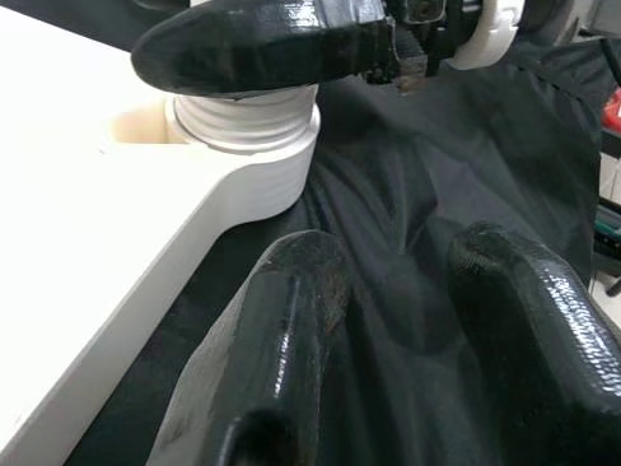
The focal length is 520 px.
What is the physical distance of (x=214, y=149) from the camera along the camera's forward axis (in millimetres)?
166

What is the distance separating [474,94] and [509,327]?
248 mm

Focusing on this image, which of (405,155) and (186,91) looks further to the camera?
(405,155)

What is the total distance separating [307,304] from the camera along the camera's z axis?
72 mm

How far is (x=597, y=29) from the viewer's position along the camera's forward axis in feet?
0.577

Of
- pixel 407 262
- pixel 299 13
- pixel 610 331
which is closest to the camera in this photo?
pixel 610 331

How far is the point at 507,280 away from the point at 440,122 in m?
0.212

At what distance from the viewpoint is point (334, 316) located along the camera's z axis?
0.086 m

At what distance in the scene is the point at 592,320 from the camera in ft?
0.202

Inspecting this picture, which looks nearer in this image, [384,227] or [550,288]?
[550,288]

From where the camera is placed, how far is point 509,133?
270 mm

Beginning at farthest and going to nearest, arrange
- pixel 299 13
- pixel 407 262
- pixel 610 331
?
pixel 407 262 → pixel 299 13 → pixel 610 331

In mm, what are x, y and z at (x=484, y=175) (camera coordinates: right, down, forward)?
(85, -28, 247)

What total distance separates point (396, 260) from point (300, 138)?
67 mm

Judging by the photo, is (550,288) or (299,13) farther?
(299,13)

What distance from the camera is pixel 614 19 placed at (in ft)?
0.561

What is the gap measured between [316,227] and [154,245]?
88mm

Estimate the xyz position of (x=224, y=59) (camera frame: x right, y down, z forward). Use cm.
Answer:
(-2.0, -4.2, 12.4)

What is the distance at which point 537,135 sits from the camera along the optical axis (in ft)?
0.889

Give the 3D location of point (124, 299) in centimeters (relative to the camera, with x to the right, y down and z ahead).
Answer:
(-4.3, 1.5, 12.3)

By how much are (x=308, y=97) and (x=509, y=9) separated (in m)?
0.068

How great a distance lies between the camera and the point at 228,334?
6.7cm

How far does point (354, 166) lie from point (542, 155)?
0.104 metres
